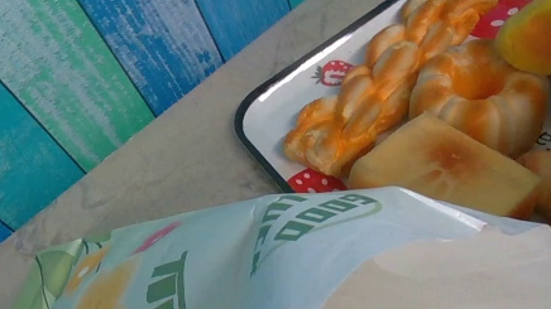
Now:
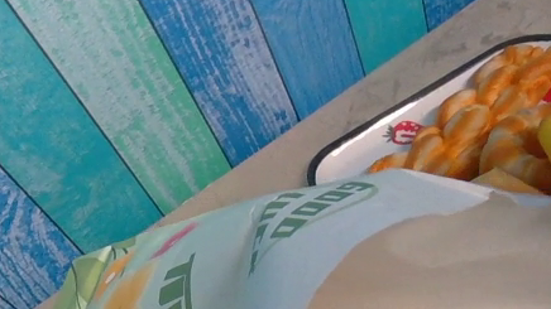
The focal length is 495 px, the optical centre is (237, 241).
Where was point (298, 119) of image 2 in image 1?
[223, 60]
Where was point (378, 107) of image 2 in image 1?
[306, 45]
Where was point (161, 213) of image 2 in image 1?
[82, 171]
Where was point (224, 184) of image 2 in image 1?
[148, 136]
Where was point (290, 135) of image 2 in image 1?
[214, 78]
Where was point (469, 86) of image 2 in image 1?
[398, 21]
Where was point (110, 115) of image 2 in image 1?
[11, 65]
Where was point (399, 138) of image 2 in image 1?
[328, 79]
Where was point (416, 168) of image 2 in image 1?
[346, 115]
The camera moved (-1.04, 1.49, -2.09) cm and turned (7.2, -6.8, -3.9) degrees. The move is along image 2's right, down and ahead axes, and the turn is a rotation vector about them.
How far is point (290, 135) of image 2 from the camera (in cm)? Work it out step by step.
Match in image 1: (214, 78)
Lens distortion: small
Corrected for the turn = (214, 78) rotated by (-7.2, 6.8, 3.9) degrees = (281, 145)
Disparity in y = 145 - 135 = 10 px
Pixels from centre = 145 - 241 = -96 px
Depth = (focal length * move down - pixels from centre * move ahead) / disparity = (495 * 1.49 - (-96) * (-2.09)) / 10 = (737.55 - 200.64) / 10 = 536.91 / 10 = 53.7 cm
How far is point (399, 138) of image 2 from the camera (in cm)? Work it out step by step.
Match in image 1: (328, 79)
Lens distortion: small
Corrected for the turn = (328, 79) rotated by (-7.2, 6.8, 3.9) degrees = (395, 150)
Disparity in y = 150 - 138 = 12 px
Pixels from centre = 150 - 241 = -91 px
Depth = (focal length * move down - pixels from centre * move ahead) / disparity = (495 * 1.49 - (-91) * (-2.09)) / 12 = (737.55 - 190.19) / 12 = 547.36 / 12 = 45.6 cm
